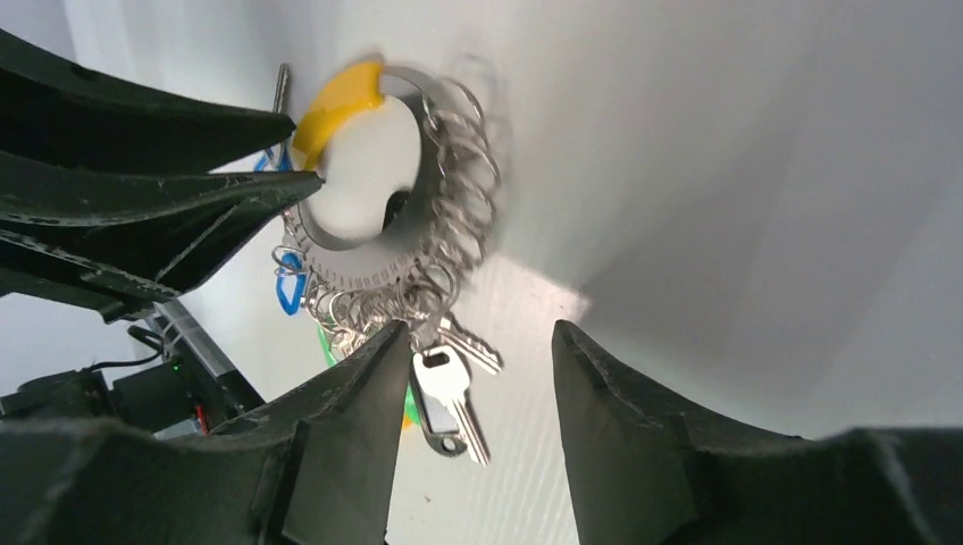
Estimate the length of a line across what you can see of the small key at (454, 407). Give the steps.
True size ≈ 5.2 cm
Edge pixels: (432, 347), (474, 460)
Size in pixels = √((474 - 432)² + (460 - 347)²) = 121 px
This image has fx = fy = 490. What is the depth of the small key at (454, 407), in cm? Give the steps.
Distance from the camera = focal length · true size / size in pixels = 490 · 5.2 / 121 = 21.1 cm
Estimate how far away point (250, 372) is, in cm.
39.4
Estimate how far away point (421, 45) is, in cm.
16.7
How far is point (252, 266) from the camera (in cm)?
33.0
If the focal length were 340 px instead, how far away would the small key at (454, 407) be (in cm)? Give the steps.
Distance from the camera = focal length · true size / size in pixels = 340 · 5.2 / 121 = 14.6 cm
